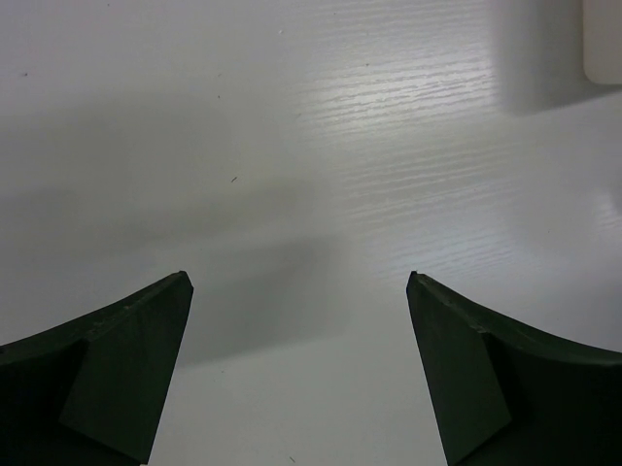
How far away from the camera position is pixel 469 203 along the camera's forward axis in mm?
216

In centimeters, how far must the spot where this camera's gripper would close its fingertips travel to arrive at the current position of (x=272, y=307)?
7.4

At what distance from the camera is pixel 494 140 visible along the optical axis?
20.7cm

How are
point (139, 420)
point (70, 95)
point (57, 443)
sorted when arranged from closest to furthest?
1. point (57, 443)
2. point (139, 420)
3. point (70, 95)

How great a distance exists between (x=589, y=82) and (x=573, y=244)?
3.69 inches

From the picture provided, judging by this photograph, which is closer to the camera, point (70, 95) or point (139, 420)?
point (139, 420)

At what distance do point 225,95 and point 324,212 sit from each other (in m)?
0.076

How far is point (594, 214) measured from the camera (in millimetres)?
228

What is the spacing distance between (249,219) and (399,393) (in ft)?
0.493

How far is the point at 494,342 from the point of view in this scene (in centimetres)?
7.9

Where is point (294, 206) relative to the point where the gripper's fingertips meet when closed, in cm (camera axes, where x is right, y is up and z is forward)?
(-0.4, 3.3, 5.3)

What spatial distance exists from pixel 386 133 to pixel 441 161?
0.116ft

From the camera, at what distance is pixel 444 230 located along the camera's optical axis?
8.59 inches

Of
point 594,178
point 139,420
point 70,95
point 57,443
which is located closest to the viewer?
point 57,443

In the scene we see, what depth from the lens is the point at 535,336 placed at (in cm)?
8.2

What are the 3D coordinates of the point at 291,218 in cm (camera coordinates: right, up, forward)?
(-1.3, 0.8, 20.4)

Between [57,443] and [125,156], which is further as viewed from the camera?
[125,156]

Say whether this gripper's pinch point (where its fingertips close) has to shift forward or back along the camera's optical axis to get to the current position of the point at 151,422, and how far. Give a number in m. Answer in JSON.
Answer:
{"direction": "back", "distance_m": 0.035}

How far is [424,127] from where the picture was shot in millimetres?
200

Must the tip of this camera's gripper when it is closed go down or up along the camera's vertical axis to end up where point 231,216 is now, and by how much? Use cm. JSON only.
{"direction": "up", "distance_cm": 2.7}

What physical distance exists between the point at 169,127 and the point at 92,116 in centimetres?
3.5

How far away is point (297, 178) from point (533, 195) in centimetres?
13.7

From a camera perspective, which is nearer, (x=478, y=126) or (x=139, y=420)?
(x=139, y=420)

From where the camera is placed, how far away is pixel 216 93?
0.182 metres

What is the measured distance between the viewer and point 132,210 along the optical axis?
0.192 meters

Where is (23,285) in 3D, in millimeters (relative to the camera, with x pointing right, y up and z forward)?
(-151, -27, 195)

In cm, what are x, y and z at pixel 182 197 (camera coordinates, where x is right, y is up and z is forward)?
(-6.7, 1.8, 19.3)
